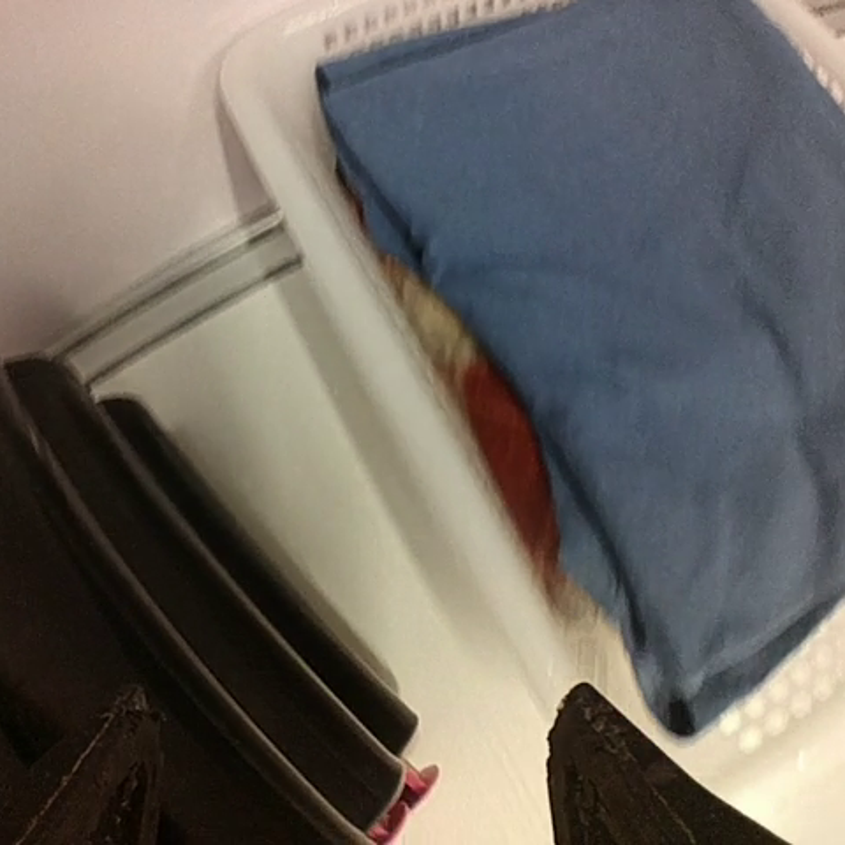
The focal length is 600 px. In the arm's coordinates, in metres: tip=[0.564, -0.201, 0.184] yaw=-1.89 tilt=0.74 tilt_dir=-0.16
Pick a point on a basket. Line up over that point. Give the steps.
Basket: at (789, 729)
Where the gripper would land: (414, 637)
Offset right in the picture: about 0.124 m
Offset up in the picture: about -0.032 m
Picture right, in the arm's axes = (cos(yaw), sin(yaw)) = (cos(-1.89), sin(-1.89)) = (-0.314, -0.949)
Picture up, in the arm's axes = (-sin(yaw), cos(yaw)) = (0.949, -0.314)
Move = offset right * picture right + offset up * picture up = 0.124 * (-0.314, -0.949) + (-0.032) * (0.949, -0.314) = (-0.069, -0.108) m
Goal = tip + move = (0.564, -0.201) + (-0.069, -0.108) = (0.495, -0.309) m
Distance to move = sqrt((-0.069)^2 + (-0.108)^2) = 0.128 m
Lined up to begin with (within 0.02 m)? 0.128 >= 0.02, so no
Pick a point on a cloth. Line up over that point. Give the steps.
Cloth: at (690, 268)
Where the gripper would land: (414, 637)
Offset right in the picture: about 0.114 m
Offset up in the picture: about 0.133 m
Picture right, in the arm's axes = (cos(yaw), sin(yaw)) = (cos(-1.89), sin(-1.89)) = (-0.314, -0.949)
Picture up, in the arm's axes = (-sin(yaw), cos(yaw)) = (0.949, -0.314)
Move = offset right * picture right + offset up * picture up = 0.114 * (-0.314, -0.949) + 0.133 * (0.949, -0.314) = (0.090, -0.150) m
Goal = tip + move = (0.564, -0.201) + (0.090, -0.150) = (0.654, -0.351) m
Distance to move = sqrt(0.090^2 + (-0.150)^2) = 0.175 m
Lined up to begin with (within 0.02 m)? 0.175 >= 0.02, so no
